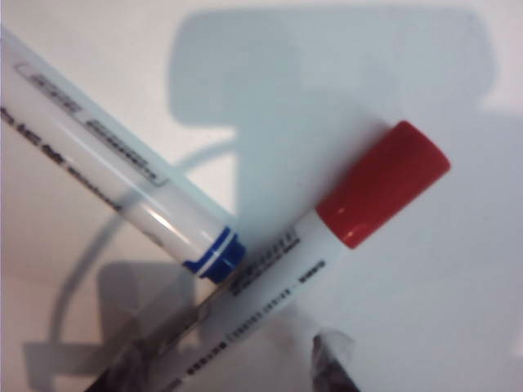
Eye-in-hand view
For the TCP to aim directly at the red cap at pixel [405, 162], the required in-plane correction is 4.2 centimeters right and 4.2 centimeters up.
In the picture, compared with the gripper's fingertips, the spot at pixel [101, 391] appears lower.
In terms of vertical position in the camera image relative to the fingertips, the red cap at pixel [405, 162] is further up.
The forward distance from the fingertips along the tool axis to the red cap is 1.9 centimeters.
